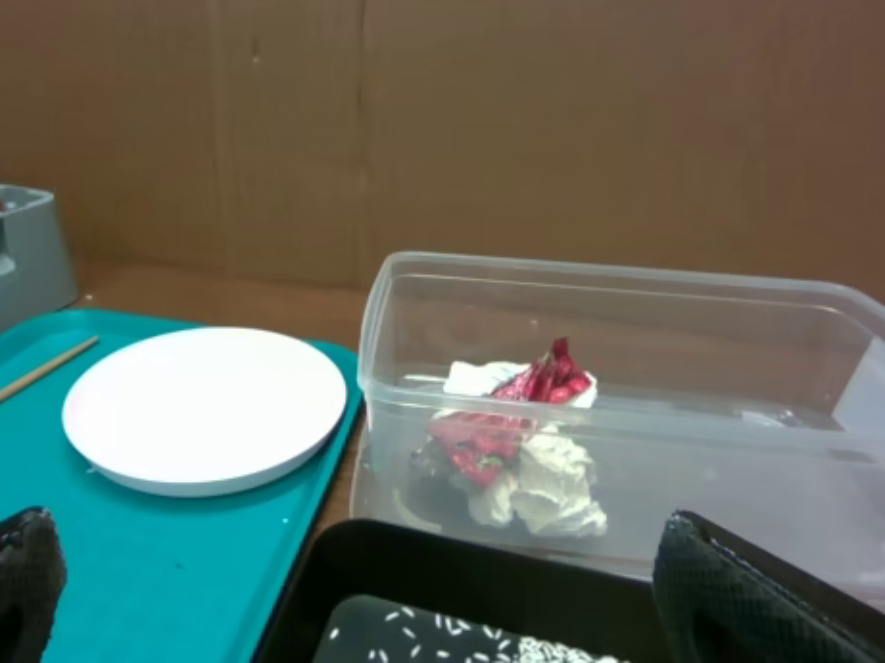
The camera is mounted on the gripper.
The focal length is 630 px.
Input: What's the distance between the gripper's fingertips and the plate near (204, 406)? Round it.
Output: 14 in
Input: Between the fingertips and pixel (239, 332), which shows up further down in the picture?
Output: the fingertips
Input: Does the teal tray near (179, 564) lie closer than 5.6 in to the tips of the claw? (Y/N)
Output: N
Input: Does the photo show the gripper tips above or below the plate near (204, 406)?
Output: below
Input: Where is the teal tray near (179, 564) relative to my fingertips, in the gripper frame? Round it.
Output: left 4 in; down 7 in; forward 6 in
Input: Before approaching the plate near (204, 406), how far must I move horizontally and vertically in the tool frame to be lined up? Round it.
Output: left 4 in; down 7 in
